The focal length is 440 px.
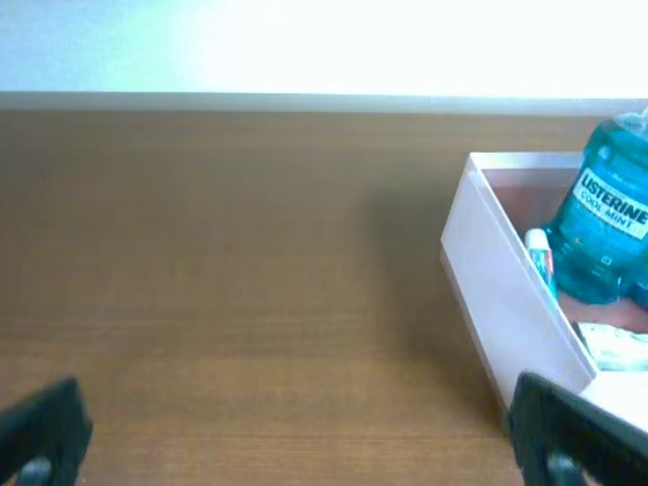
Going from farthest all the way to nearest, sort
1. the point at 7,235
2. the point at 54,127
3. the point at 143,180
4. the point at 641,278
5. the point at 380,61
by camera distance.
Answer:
1. the point at 380,61
2. the point at 54,127
3. the point at 143,180
4. the point at 7,235
5. the point at 641,278

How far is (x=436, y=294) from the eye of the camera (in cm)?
35.9

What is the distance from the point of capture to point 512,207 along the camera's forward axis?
0.379m

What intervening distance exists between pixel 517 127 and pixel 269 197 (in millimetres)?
343

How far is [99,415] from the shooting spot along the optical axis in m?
0.268

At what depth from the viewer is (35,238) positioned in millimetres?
377

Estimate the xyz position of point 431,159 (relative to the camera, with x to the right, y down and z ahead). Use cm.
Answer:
(12.1, -9.4, 50.4)

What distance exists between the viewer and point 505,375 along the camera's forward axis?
0.959ft

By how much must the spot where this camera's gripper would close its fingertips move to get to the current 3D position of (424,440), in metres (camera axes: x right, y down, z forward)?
(0.068, 0.088, 0.178)

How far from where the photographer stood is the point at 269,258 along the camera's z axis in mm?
377

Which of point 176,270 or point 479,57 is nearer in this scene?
point 176,270

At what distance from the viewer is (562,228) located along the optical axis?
35.9cm

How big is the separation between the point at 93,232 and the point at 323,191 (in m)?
0.222

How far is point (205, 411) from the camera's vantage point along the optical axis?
276mm

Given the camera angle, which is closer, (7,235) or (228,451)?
(228,451)

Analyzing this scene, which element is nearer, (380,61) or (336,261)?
(336,261)

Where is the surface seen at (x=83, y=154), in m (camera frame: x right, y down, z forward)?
(-0.271, -0.099, 0.477)

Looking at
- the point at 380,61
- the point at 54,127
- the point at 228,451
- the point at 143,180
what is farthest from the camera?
the point at 380,61

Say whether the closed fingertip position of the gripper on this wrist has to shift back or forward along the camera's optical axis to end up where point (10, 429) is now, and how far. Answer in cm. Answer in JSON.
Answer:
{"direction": "back", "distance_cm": 2.7}

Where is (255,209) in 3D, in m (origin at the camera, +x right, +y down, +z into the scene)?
(-0.067, -0.032, 0.423)

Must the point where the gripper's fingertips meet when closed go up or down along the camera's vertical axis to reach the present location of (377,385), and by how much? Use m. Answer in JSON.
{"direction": "down", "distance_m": 0.062}

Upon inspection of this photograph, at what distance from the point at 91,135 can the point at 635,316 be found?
57.4cm

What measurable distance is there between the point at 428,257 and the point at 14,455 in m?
0.352

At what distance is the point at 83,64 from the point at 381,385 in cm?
56.9

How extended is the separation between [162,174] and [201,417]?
27.6 centimetres

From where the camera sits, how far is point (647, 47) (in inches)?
23.98

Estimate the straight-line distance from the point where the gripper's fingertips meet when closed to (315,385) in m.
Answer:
0.209
